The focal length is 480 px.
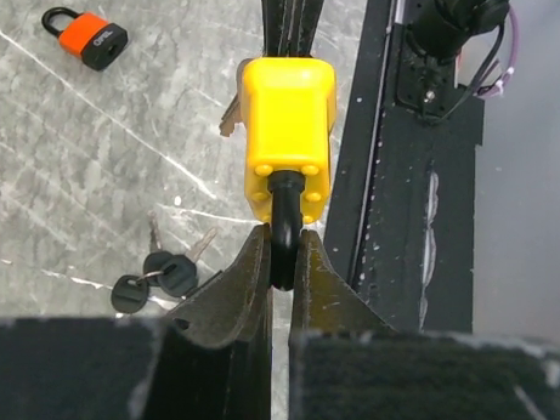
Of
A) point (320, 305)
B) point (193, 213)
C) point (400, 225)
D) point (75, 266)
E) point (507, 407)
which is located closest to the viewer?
point (507, 407)

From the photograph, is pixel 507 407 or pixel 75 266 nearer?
pixel 507 407

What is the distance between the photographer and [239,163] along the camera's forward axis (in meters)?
0.442

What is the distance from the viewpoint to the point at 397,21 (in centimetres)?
55.1

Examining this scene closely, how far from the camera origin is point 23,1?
44.3 centimetres

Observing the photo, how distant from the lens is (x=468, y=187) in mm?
492

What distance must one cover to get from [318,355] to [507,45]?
66.7cm

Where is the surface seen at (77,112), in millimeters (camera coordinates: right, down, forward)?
(-176, -86, 420)

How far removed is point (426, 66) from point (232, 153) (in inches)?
9.96

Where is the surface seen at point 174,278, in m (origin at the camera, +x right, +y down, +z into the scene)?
(-0.081, 0.052, 0.375)

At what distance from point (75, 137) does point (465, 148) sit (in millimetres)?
391

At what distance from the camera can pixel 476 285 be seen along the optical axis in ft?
1.496

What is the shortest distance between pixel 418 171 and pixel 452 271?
0.349ft

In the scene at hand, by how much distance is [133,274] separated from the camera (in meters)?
0.388

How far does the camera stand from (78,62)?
1.431 ft

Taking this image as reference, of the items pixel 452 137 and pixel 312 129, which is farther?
pixel 452 137

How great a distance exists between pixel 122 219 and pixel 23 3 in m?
0.231

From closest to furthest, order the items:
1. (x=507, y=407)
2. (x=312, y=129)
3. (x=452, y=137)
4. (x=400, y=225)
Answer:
1. (x=507, y=407)
2. (x=312, y=129)
3. (x=400, y=225)
4. (x=452, y=137)

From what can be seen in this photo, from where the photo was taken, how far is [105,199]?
0.401 metres

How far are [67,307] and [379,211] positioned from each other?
280mm

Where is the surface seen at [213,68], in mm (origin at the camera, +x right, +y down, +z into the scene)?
(-66, -140, 468)

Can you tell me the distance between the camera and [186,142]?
17.15 inches

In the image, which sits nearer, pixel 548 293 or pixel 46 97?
pixel 46 97
